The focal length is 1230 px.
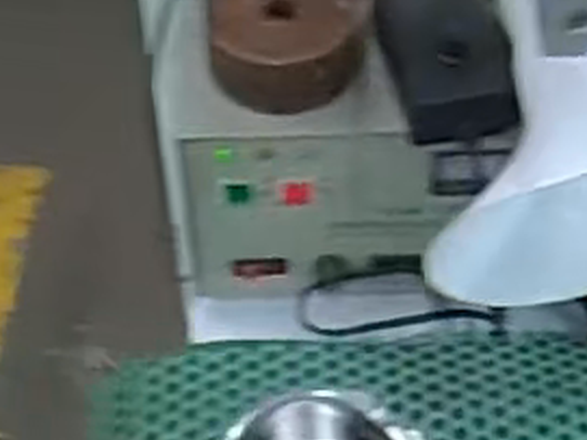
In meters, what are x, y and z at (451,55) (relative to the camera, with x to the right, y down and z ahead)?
(0.073, -0.076, 0.577)

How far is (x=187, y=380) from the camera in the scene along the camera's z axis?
25.75 inches

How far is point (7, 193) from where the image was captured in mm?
1764

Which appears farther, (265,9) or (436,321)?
(436,321)

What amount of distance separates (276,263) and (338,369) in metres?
0.071

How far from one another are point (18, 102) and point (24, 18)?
0.522ft

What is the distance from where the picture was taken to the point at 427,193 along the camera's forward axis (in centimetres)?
64.1

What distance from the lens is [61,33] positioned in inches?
89.83

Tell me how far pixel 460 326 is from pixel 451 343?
0.081 ft

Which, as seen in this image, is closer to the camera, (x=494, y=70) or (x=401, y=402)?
(x=494, y=70)

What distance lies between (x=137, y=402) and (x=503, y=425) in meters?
0.193

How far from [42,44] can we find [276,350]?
1726 millimetres

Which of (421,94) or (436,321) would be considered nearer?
(421,94)

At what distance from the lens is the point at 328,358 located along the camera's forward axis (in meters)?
0.664

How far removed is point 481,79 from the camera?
1.854 ft

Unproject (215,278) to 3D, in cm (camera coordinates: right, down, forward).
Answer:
(-4.4, 3.3, 68.8)

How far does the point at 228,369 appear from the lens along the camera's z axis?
660 millimetres

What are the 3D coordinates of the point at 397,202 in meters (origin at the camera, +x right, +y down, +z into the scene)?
(0.054, -0.009, 0.647)

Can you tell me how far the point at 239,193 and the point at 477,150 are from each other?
12.7cm

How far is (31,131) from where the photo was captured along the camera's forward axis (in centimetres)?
226.4

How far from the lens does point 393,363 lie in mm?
664
